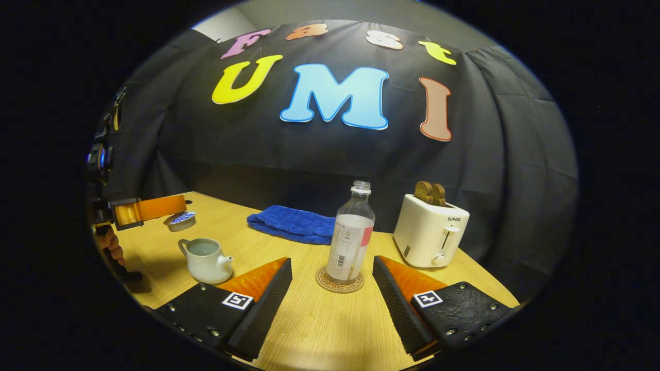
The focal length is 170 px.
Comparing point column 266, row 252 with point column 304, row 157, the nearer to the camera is point column 266, row 252.
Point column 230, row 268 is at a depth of 0.19m.
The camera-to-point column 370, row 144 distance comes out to 0.48m.
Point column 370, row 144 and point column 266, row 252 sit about 0.44m from each other.
